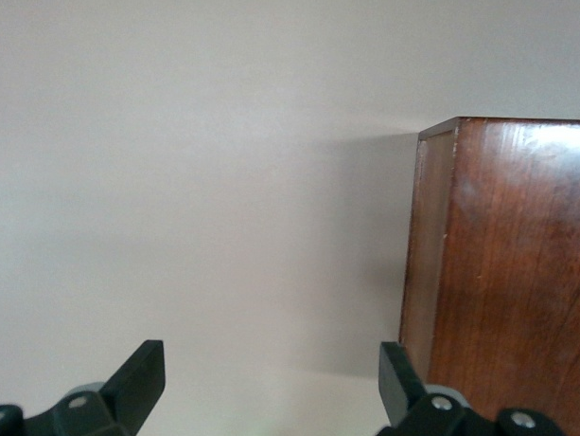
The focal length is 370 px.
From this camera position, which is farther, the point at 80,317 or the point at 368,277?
the point at 80,317

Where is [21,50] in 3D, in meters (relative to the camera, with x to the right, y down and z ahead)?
(-0.456, -0.284, 0.627)

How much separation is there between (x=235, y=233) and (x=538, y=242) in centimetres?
42.6

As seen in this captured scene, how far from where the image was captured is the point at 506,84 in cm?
51.2

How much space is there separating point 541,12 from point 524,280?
0.39 meters

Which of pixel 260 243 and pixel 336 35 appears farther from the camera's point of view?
pixel 260 243

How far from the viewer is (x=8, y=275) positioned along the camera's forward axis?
2.302 feet

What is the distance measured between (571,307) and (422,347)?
152mm

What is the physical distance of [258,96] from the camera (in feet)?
1.88

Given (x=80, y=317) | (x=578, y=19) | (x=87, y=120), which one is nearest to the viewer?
(x=578, y=19)

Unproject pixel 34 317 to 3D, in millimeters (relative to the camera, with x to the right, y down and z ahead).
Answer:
(-494, 193, 707)

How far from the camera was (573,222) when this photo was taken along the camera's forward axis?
332 mm

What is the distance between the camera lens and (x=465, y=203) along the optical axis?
0.35 meters

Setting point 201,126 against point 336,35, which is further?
point 201,126

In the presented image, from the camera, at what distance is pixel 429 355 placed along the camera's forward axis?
1.239ft

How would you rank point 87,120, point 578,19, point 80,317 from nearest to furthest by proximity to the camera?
point 578,19 < point 87,120 < point 80,317

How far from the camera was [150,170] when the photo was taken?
622 millimetres

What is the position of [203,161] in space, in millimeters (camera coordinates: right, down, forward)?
(-141, -92, 604)

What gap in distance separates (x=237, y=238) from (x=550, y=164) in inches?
17.37

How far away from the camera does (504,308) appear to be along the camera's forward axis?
35.4 centimetres

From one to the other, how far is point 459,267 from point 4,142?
0.77 meters

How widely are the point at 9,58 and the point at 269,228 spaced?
53.3 cm

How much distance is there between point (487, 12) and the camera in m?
0.50
